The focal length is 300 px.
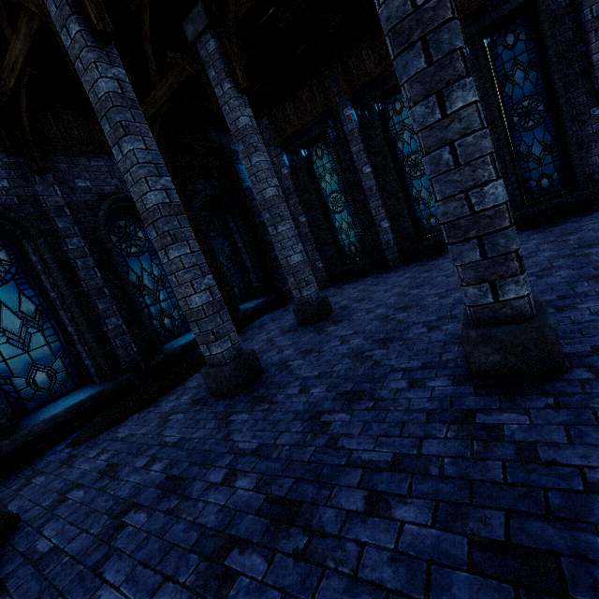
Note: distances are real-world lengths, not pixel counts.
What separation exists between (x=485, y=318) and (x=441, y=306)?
258 centimetres

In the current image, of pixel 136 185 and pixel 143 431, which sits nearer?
pixel 136 185

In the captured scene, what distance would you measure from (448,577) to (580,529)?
2.28ft

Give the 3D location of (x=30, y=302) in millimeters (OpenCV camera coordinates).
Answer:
(-5594, 68, 6227)

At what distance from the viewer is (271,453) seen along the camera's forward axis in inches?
118

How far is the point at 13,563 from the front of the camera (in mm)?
2846

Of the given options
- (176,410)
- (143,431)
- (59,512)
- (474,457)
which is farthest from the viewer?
(176,410)

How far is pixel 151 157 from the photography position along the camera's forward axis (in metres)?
4.50

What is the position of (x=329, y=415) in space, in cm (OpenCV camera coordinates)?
(33, 126, 328)

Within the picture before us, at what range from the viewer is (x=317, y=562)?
1809 millimetres

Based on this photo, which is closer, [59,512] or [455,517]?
[455,517]

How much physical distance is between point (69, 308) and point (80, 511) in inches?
173

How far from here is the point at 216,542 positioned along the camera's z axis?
2.22m

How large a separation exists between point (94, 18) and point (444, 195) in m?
5.14

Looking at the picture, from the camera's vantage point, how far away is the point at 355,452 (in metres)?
2.58

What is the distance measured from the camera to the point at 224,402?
4695 mm

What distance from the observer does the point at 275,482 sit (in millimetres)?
2590

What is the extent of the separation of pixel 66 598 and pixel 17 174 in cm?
746

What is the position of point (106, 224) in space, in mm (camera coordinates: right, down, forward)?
(-4749, -1851, 7359)

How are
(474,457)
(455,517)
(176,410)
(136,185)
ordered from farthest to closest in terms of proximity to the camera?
(176,410)
(136,185)
(474,457)
(455,517)

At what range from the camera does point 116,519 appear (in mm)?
2906

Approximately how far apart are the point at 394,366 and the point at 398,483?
1.79 meters

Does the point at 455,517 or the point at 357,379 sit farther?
the point at 357,379
